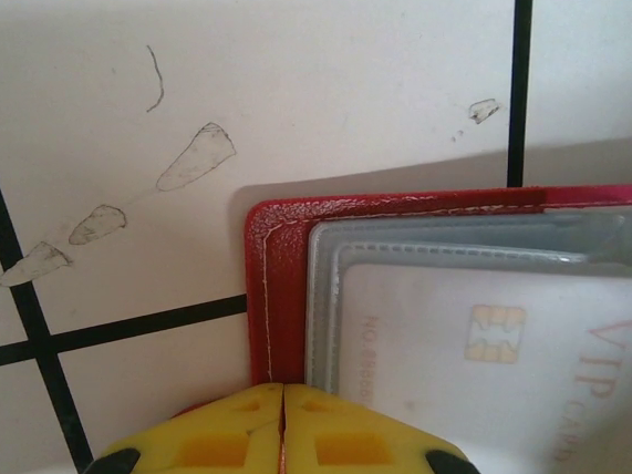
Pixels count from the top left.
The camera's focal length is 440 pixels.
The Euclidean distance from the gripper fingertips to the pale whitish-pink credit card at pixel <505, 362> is 4.5 cm.
